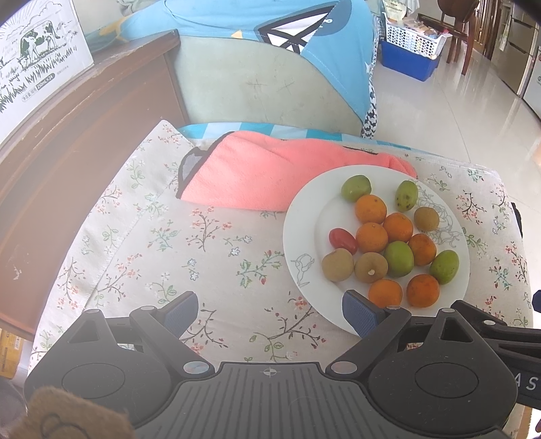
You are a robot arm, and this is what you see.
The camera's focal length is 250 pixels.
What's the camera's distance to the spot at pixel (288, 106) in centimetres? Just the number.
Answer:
37
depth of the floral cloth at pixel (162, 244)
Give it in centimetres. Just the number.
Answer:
27
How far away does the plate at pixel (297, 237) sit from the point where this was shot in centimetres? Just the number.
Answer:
24
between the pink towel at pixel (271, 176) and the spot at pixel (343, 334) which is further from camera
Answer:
pink towel at pixel (271, 176)
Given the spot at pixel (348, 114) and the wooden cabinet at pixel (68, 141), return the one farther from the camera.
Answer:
spot at pixel (348, 114)
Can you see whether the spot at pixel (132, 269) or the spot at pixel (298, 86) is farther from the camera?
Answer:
spot at pixel (298, 86)
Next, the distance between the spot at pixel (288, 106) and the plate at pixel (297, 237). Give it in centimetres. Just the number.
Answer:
24
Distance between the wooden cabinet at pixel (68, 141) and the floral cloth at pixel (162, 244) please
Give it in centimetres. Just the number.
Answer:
17
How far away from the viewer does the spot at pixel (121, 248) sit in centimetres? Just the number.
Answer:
27
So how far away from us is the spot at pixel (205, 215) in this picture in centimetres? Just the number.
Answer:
29
